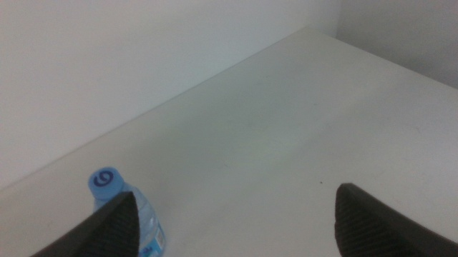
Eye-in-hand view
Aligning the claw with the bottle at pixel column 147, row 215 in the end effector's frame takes 10.0 cm left and 16.2 cm down.
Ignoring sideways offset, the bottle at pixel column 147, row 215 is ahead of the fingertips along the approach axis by 22.2 cm.
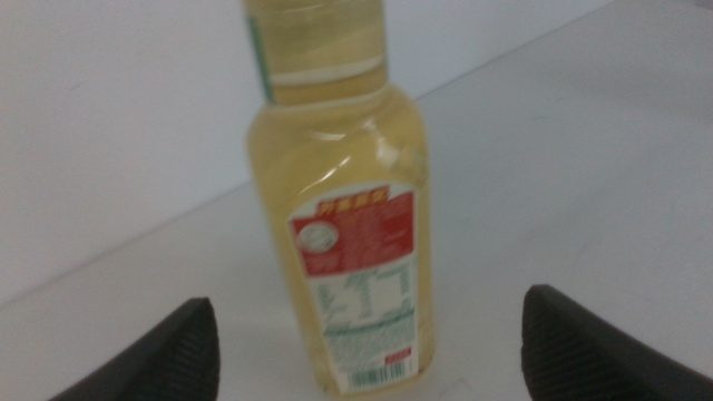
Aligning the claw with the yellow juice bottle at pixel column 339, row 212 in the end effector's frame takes 0.9 cm left and 1.2 cm up.
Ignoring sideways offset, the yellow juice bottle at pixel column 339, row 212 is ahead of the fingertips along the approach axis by 4.4 cm.
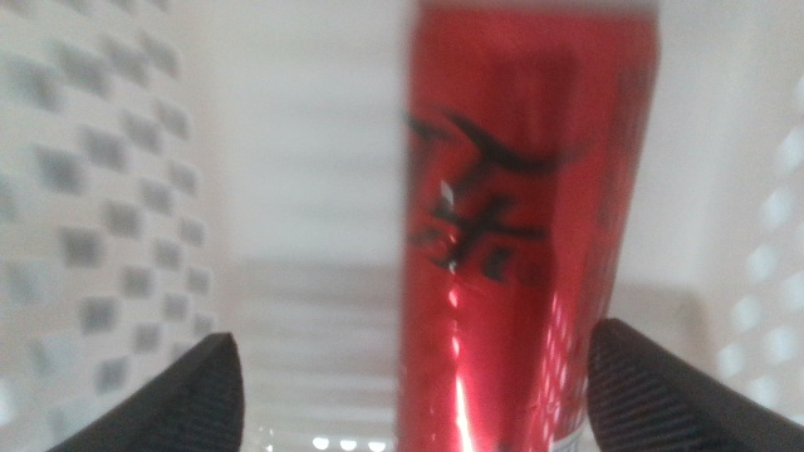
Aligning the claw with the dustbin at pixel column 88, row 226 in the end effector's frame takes 7.4 cm left and 2.5 cm up.
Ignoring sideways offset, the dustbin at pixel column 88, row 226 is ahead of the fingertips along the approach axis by 2.0 cm.
